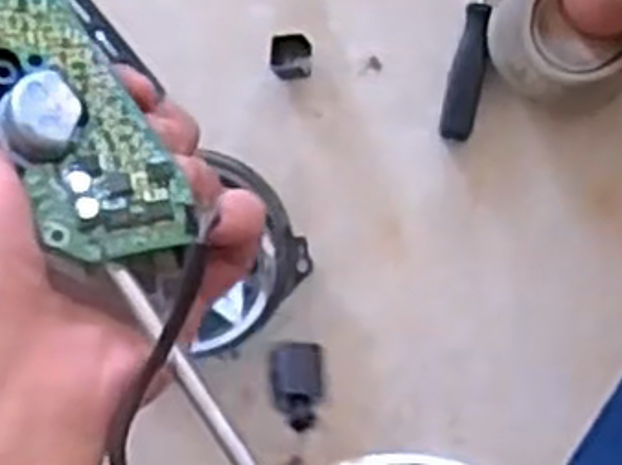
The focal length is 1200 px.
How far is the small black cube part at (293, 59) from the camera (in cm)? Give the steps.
Opposite edges: (291, 33), (291, 80)
Physical size ≈ 3.2 cm
Apparent size = 80 − 33 = 47 px
Distance = focal length × physical size ÷ apparent size = 1200 × 3.2 ÷ 47 = 81.7 cm
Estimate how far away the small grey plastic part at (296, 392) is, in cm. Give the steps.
Opposite edges: (294, 341), (299, 433)
Physical size ≈ 3.5 cm
Apparent size = √((299 − 294)² + (433 − 341)²) = 92 px
Distance = focal length × physical size ÷ apparent size = 1200 × 3.5 ÷ 92 = 45.7 cm
